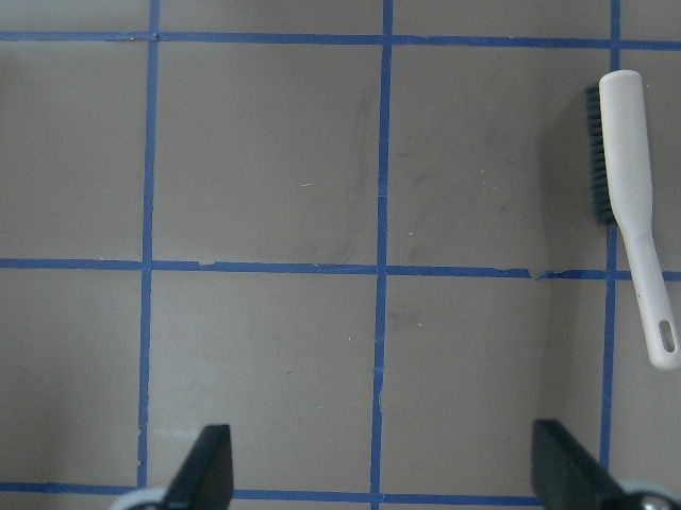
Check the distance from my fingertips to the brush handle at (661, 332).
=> approximately 37.6 centimetres
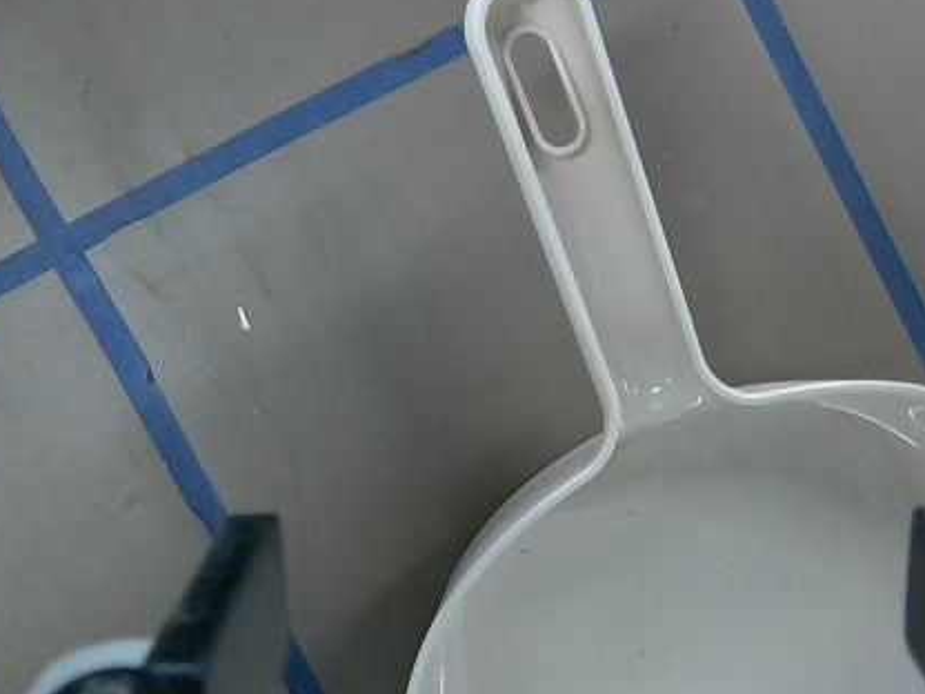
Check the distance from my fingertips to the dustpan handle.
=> approximately 18.5 centimetres
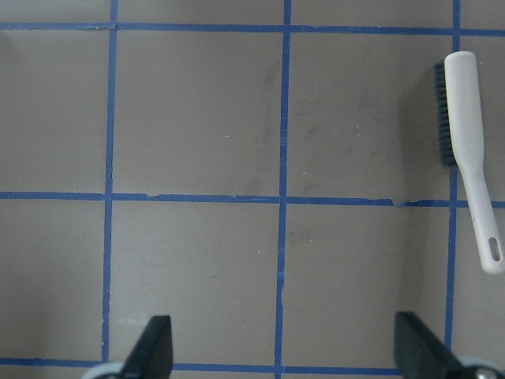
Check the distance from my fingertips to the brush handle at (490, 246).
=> approximately 37.5 centimetres
